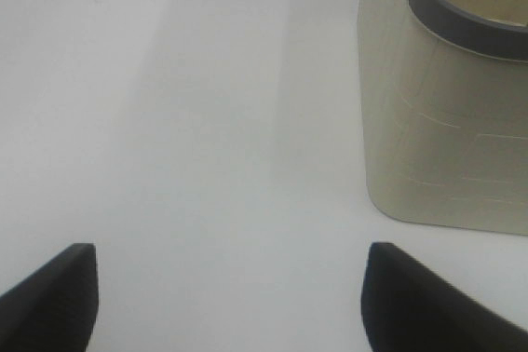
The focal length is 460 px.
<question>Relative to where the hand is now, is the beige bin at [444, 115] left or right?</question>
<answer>Right.</answer>
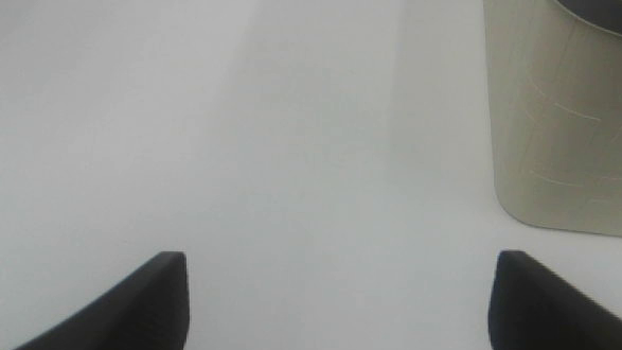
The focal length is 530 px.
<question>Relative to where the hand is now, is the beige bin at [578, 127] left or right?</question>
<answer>Right.</answer>
